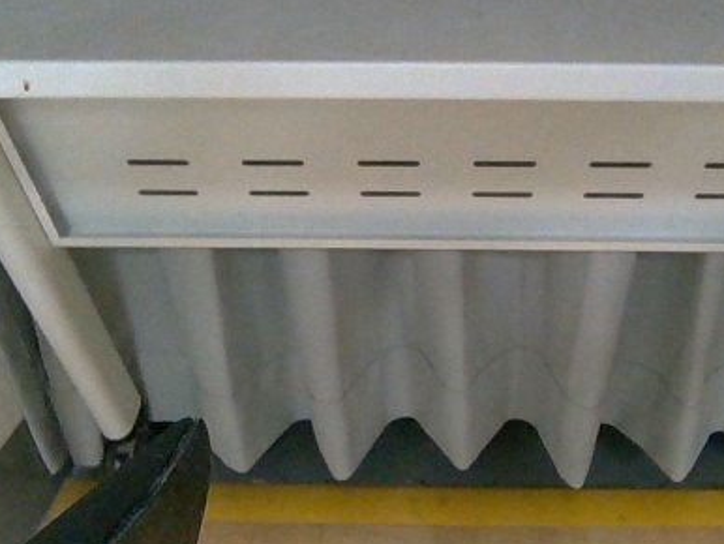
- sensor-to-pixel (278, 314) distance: 78 cm
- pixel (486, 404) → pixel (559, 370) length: 8 cm
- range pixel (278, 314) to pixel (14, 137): 32 cm
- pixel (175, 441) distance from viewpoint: 9 cm
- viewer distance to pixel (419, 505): 78 cm
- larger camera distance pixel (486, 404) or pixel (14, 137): pixel (486, 404)
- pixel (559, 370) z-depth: 77 cm
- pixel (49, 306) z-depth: 61 cm
